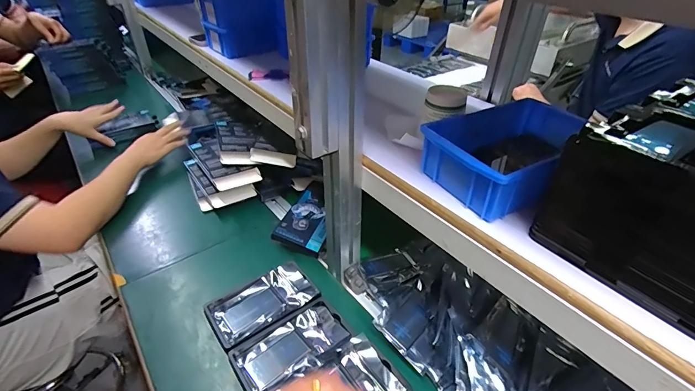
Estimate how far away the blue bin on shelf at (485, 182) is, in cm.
45.1
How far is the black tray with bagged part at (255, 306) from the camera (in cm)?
58.7
